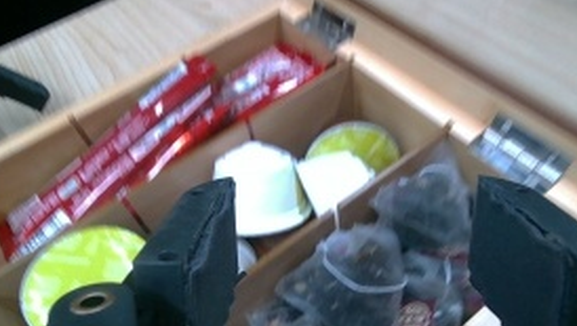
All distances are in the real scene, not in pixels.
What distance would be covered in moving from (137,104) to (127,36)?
19.2 cm

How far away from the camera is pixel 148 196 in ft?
0.722

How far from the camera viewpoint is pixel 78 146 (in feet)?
0.859

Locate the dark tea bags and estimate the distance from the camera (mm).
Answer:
[359, 276], 175 mm

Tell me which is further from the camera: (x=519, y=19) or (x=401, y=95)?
(x=401, y=95)

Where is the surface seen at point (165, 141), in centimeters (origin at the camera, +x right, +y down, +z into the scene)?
(-6.3, -1.1, 24.1)

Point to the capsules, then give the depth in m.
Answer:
[266, 186], 0.211 m

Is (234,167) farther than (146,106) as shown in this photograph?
No

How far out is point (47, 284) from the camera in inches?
7.45

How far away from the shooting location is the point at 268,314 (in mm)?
191

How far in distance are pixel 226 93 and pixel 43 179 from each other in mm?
112

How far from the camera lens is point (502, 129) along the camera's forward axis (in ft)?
0.662

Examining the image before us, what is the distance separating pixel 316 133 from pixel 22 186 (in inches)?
6.44

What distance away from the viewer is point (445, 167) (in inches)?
7.69

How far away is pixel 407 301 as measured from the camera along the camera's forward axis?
180 mm

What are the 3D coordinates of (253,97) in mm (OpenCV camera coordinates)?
(-19, -37, 264)

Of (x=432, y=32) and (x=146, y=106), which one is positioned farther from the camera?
(x=146, y=106)

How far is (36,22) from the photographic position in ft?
4.422

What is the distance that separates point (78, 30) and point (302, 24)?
264 mm
